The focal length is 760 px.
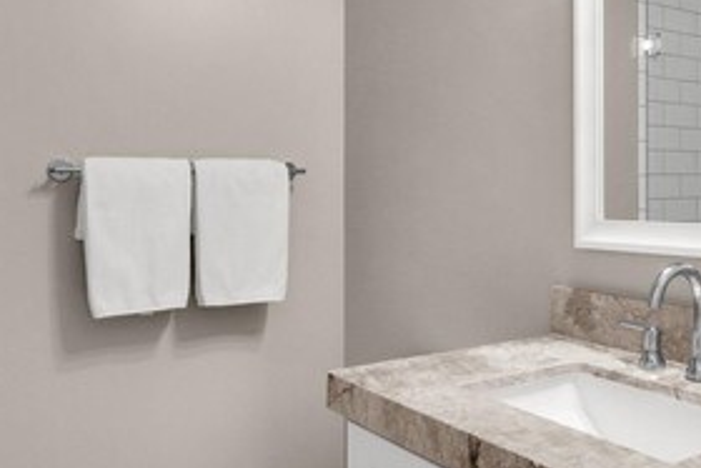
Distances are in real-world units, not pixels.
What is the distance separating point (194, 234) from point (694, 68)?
4.36ft

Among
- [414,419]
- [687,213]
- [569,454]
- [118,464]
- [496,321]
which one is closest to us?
[569,454]

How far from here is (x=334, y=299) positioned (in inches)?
93.2

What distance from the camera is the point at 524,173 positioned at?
1.63m

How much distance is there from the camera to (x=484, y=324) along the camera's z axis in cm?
177

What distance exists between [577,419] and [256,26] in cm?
142

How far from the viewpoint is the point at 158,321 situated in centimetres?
211

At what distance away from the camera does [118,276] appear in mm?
1954

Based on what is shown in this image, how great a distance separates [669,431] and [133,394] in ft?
4.60

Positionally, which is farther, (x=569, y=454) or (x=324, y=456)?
(x=324, y=456)

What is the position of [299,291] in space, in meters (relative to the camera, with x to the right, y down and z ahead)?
(-0.14, 0.16, 2.31)

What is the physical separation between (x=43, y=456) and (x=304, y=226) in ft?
2.83

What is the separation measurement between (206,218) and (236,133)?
27 cm

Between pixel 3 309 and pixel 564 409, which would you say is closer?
pixel 564 409

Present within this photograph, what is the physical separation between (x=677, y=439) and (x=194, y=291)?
137cm

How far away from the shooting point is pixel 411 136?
2.01m

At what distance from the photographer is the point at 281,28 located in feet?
7.27

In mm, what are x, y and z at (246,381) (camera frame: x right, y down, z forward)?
(-272, 405, 2232)

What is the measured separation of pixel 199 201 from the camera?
2.06 metres

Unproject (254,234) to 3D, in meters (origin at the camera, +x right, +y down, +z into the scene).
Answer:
(-0.24, -0.01, 2.12)

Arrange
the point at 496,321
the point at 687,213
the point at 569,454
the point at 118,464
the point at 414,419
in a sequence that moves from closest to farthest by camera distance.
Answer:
the point at 569,454
the point at 414,419
the point at 687,213
the point at 496,321
the point at 118,464

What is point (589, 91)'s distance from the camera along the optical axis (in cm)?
142
